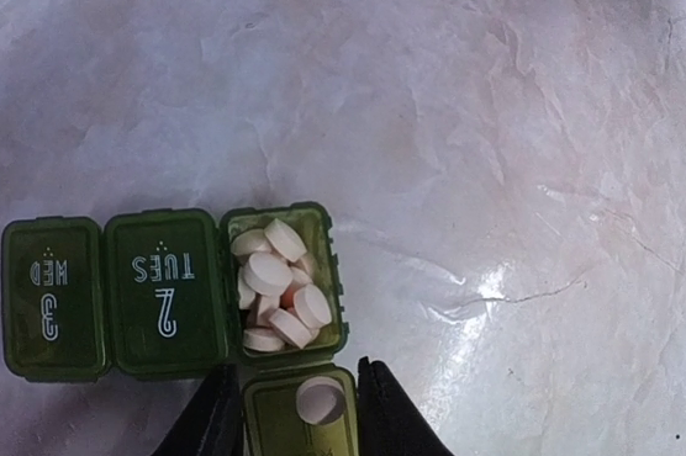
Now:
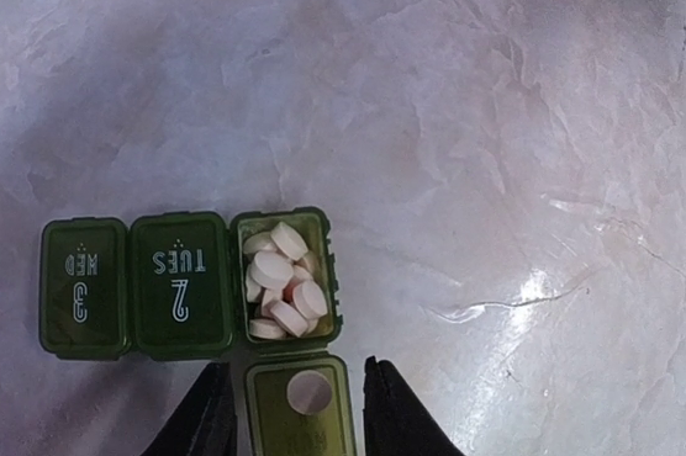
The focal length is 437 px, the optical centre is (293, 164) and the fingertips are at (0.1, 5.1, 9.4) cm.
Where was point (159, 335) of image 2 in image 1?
[144, 353]
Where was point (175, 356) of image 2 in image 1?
[163, 376]
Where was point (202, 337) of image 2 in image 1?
[194, 354]
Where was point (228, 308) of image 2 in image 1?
[222, 321]
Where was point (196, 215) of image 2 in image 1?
[181, 212]
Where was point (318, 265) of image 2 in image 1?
[318, 266]
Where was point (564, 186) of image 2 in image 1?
[561, 177]
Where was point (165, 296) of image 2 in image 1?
[149, 308]
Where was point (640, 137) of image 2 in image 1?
[631, 128]
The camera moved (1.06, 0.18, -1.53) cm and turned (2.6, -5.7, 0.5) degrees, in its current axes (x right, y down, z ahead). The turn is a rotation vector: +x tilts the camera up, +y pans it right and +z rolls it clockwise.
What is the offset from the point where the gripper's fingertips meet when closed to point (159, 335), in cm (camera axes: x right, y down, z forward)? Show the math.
Match in image 1: (144, 353)
Lens distortion: noticeable, but triangulation still works here
Corrected for the turn = (144, 353) rotated by (-2.6, 5.7, -0.5) degrees = (190, 372)
Disparity in y = 372 - 335 = 37 px
Pixels from centre = 372 - 164 = 208 px
Depth = (focal length * move down - pixels from centre * move ahead) / disparity = (437 * 0.18 - 208 * (-1.53)) / 37 = (78.66 - (-318.24)) / 37 = 396.9 / 37 = 10.7 cm
Right of the camera ≈ -3.6 cm
Down from the camera ≈ 4.6 cm
From the fingertips = (right, down, depth) - fingertips = (-3.6, 4.6, 10.7) - (0.1, 5.1, 9.4) = (-3.7, -0.5, 1.3) cm
If I closed now, would that point be between the fingertips? maybe
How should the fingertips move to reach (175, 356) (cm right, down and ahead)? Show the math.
Match in image 1: (163, 376)
Lens distortion: noticeable, but triangulation still works here
Corrected for the turn = (163, 376) rotated by (-2.6, 5.7, -0.5) degrees = (209, 396)
Disparity in y = 396 - 356 = 40 px
Pixels from centre = 396 - 164 = 232 px
Depth = (focal length * move down - pixels from centre * move ahead) / disparity = (437 * 0.18 - 232 * (-1.53)) / 40 = (78.66 - (-354.96)) / 40 = 433.62 / 40 = 10.8 cm
Right of the camera ≈ -3.2 cm
Down from the camera ≈ 5.2 cm
From the fingertips = (right, down, depth) - fingertips = (-3.2, 5.2, 10.8) - (0.1, 5.1, 9.4) = (-3.3, 0.1, 1.4) cm
If I closed now, would that point be between the fingertips? maybe
